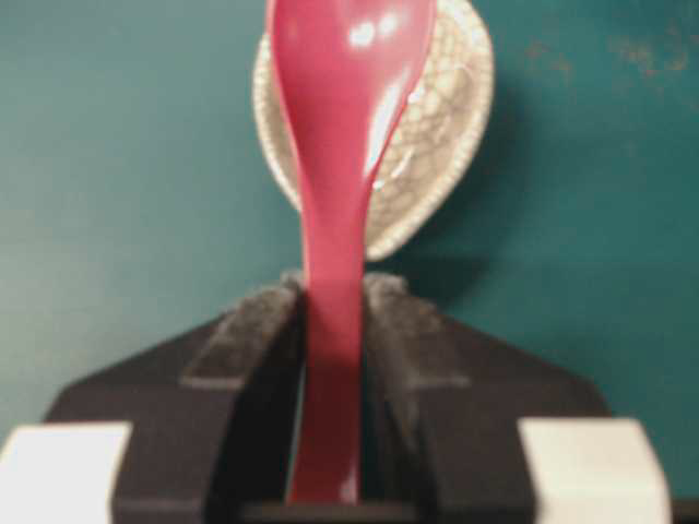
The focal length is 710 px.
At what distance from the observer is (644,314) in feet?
0.593

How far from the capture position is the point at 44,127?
0.696 feet

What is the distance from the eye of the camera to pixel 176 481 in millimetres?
70

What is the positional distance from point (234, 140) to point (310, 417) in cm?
9.0

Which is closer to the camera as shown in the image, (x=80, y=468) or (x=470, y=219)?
(x=80, y=468)

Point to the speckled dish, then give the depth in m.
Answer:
(437, 131), 0.184 m

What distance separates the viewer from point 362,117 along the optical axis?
16.6 centimetres

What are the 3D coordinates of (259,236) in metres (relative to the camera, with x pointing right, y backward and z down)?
(-0.023, -0.193, -0.010)

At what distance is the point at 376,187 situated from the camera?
188 mm

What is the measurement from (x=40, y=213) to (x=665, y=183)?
174 mm

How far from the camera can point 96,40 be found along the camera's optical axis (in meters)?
0.228

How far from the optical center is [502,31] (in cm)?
22.2

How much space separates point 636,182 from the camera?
197mm

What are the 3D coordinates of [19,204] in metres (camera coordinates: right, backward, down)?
(-0.092, -0.200, -0.019)

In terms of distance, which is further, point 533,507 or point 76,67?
point 76,67

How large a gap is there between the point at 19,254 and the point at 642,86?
185 millimetres

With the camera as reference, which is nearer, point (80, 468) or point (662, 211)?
point (80, 468)

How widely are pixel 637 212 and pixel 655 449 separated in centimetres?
6.4
